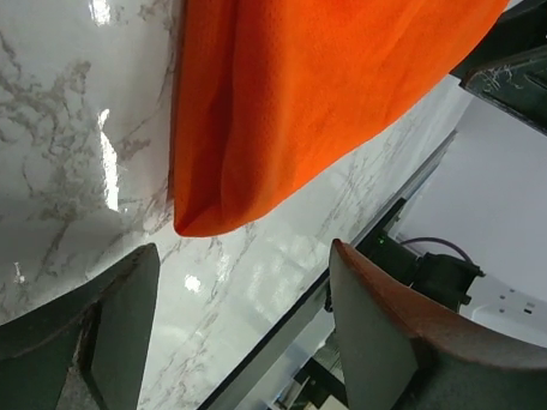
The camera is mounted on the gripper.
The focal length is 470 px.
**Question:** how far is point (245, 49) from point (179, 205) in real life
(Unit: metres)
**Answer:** approximately 0.058 metres

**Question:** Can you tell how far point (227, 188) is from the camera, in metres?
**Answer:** approximately 0.142 metres

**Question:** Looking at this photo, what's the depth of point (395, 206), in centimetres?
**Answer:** approximately 68.4 centimetres

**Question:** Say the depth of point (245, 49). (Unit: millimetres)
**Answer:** approximately 109 millimetres

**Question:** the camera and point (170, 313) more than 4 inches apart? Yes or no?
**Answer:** yes

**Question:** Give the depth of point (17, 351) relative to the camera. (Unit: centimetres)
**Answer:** approximately 6.4 centimetres

